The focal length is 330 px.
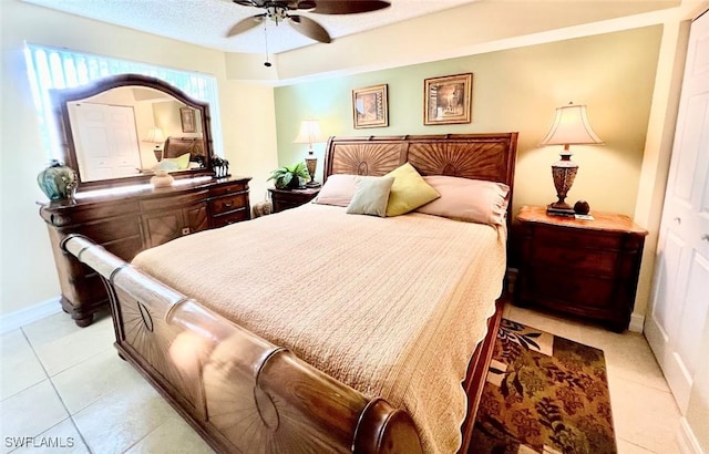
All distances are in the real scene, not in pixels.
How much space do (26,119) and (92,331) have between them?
1.73 metres

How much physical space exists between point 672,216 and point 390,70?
2633mm

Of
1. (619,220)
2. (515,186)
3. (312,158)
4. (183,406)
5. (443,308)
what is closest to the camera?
(443,308)

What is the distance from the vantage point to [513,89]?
282 cm

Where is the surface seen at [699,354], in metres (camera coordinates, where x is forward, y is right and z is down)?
(1.49, 1.57, 0.58)

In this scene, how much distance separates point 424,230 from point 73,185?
8.94 feet

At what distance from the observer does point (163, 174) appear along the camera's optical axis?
10.8 feet

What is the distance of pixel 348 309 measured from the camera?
1.27 metres

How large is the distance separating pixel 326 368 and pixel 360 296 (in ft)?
1.32

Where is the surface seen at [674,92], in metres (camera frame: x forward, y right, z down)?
(2.09, 2.04, -0.86)

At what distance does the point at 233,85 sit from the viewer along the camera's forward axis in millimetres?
4035

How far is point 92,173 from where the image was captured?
291cm

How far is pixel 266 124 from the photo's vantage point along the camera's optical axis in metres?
4.45

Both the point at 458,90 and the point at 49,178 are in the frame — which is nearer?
the point at 49,178

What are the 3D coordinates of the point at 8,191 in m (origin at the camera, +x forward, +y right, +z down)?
(2.51, -2.65, -0.28)

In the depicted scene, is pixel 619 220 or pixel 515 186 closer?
pixel 619 220

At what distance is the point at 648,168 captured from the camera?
2320 mm

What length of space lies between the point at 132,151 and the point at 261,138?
1625mm

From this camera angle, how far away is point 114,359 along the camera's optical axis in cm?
220

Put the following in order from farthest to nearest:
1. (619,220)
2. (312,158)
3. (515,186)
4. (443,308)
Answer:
(312,158) → (515,186) → (619,220) → (443,308)

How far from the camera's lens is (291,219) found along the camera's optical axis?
8.81 feet

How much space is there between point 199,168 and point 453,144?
2.83m

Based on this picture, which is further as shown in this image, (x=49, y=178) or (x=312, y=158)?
(x=312, y=158)
